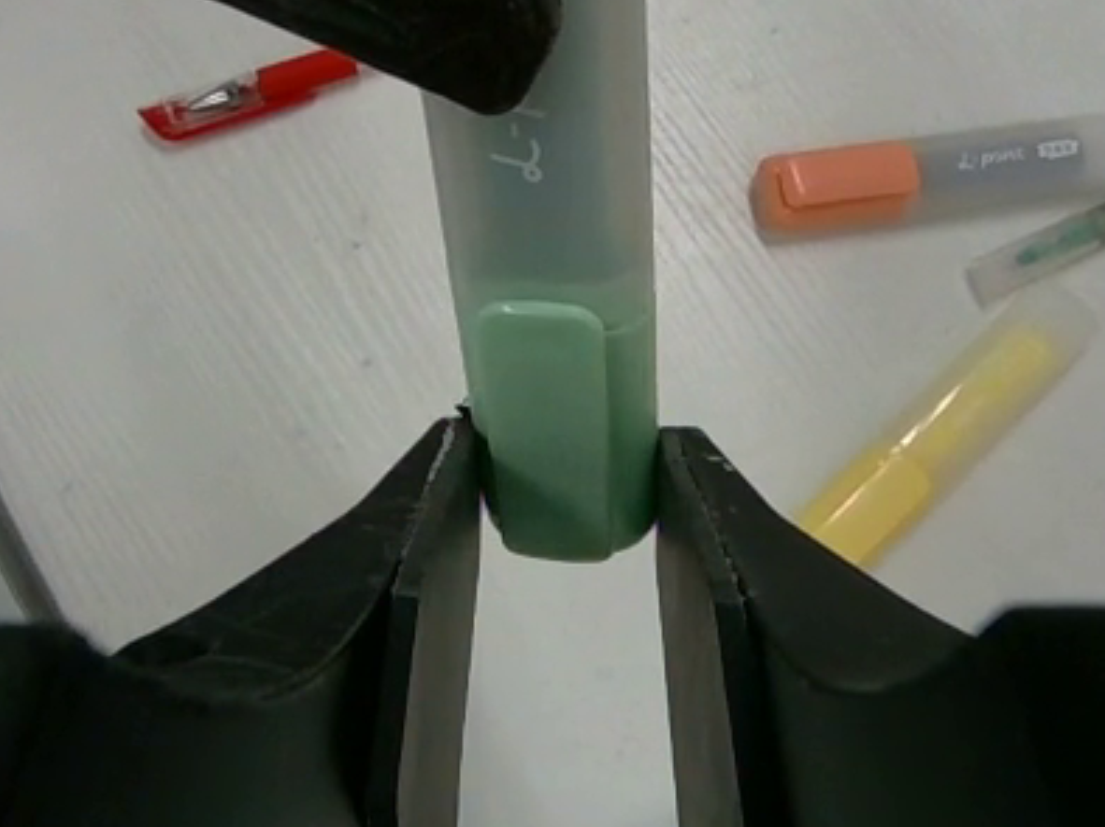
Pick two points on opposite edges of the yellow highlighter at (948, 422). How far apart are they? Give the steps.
Actual size ≈ 2.3 cm
Endpoints: (922, 395), (981, 455)
Size in pixels = √((981 − 922)² + (455 − 395)²) = 84 px
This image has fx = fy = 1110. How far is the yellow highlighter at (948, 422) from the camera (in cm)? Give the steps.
Depth = focal length × actual size ÷ size in pixels = 1110 × 2.3 ÷ 84 = 30.4 cm
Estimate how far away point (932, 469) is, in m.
0.307
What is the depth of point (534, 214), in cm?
11.9
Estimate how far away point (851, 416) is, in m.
0.321
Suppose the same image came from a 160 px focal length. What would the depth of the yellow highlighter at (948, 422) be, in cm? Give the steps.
Depth = focal length × actual size ÷ size in pixels = 160 × 2.3 ÷ 84 = 4.4 cm
